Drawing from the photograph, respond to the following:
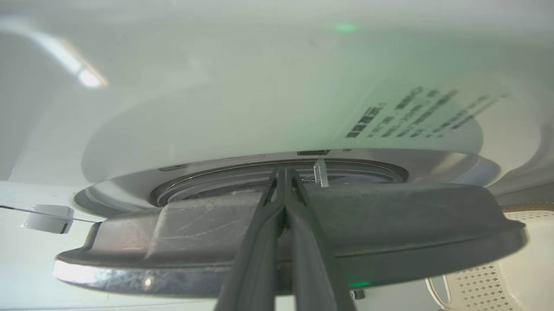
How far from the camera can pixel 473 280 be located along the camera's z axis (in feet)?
1.28

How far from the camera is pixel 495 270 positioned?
376 millimetres
